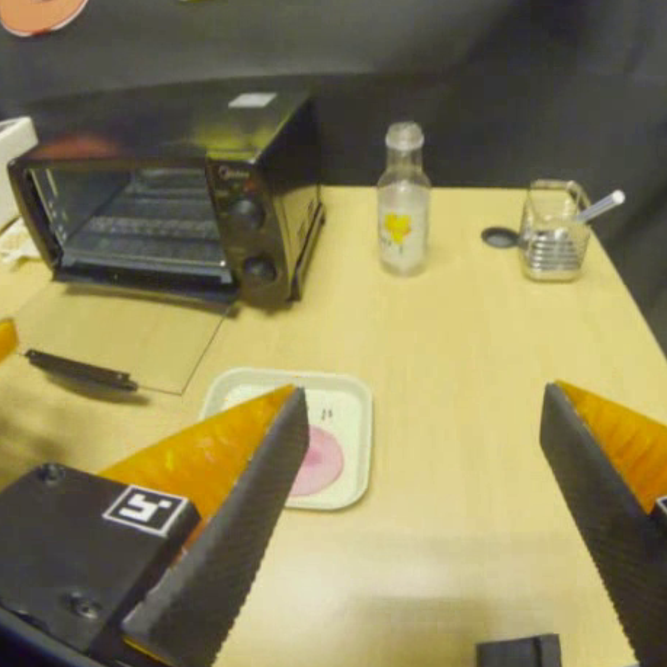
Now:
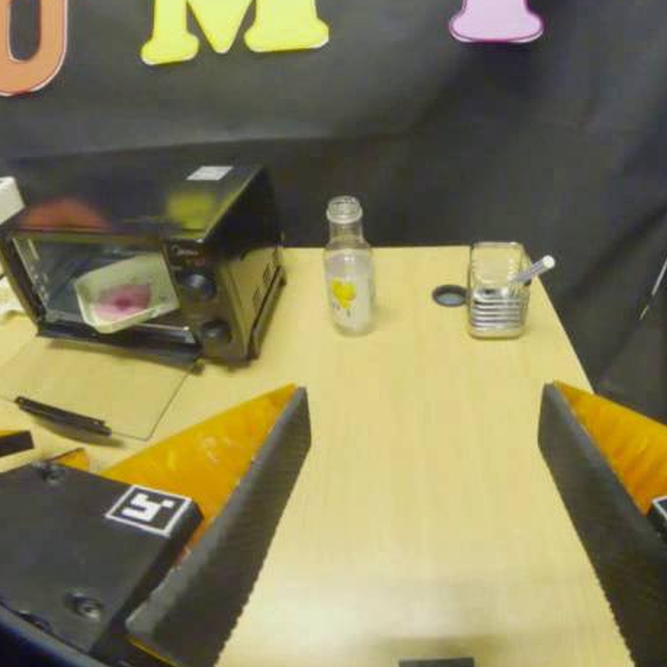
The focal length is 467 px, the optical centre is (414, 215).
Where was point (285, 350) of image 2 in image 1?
[328, 293]
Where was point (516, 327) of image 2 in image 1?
[573, 270]
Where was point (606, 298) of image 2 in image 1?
[643, 251]
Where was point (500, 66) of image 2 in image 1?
[548, 12]
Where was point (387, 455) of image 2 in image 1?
[451, 400]
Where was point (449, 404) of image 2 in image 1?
[511, 346]
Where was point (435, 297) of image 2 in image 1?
[484, 238]
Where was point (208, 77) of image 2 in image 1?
[245, 13]
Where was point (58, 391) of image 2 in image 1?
[75, 342]
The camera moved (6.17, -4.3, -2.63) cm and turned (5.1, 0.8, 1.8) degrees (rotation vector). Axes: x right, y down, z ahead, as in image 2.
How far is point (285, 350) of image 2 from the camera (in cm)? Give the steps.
Match in image 1: (328, 293)
Lens distortion: too large to triangulate
Depth ≈ 56.1 cm
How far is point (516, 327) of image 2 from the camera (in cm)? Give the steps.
Match in image 1: (573, 270)
Lens distortion: too large to triangulate
Depth ≈ 57.0 cm
